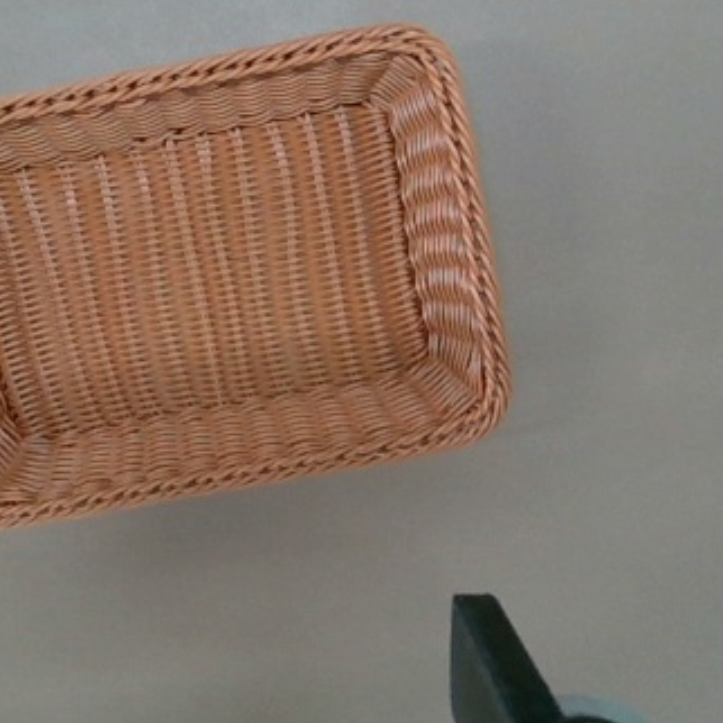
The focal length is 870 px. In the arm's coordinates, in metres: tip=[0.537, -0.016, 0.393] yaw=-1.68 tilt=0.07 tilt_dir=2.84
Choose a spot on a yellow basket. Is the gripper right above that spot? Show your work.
Yellow basket: at (207, 275)
Spot straight below the gripper: (243, 289)
Error right in the picture ≈ -0.022 m
Error up in the picture ≈ 0.010 m
Picture right, in the arm's axes = (cos(yaw), sin(yaw)) = (cos(-1.68), sin(-1.68)) = (-0.109, -0.994)
Picture up, in the arm's axes = (-sin(yaw), cos(yaw)) = (0.994, -0.109)
Move = error right * picture right + error up * picture up = -0.022 * (-0.109, -0.994) + 0.010 * (0.994, -0.109) = (0.012, 0.021) m
Goal = tip + move = (0.537, -0.016) + (0.012, 0.021) = (0.549, 0.005) m
Distance to move = sqrt(0.012^2 + 0.021^2) = 0.024 m
Lined up (within 0.02 m)? 0.024 >= 0.02, so no
